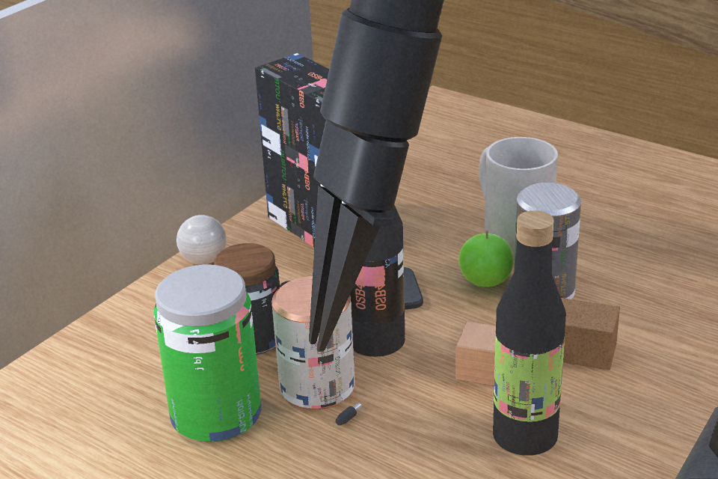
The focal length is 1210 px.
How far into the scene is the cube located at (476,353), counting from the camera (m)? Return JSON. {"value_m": 1.16}
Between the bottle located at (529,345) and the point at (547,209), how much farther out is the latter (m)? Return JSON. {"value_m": 0.20}
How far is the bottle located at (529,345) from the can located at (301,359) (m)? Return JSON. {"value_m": 0.22}
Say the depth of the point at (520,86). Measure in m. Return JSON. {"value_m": 3.73}
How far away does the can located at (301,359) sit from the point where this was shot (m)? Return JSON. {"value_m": 1.12}
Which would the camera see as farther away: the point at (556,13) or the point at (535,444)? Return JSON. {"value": "point at (556,13)"}
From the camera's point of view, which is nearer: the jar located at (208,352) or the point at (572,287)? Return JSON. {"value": "jar located at (208,352)"}
